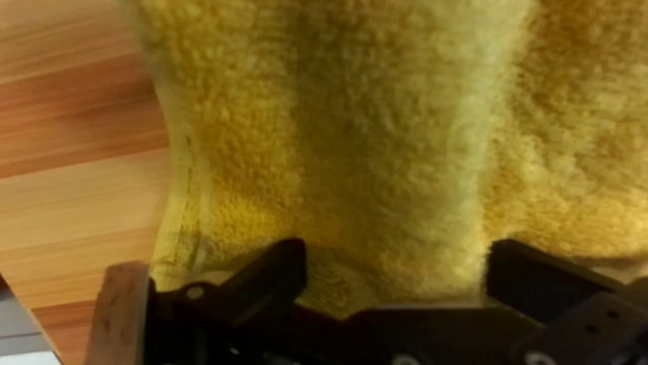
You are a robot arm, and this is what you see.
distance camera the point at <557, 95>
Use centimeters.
10.2 centimeters
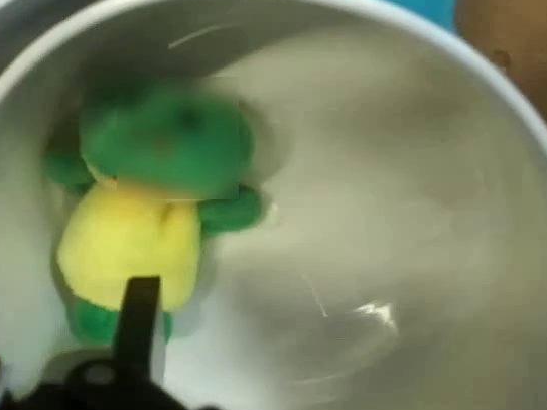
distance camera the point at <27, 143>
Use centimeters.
15.1 centimeters
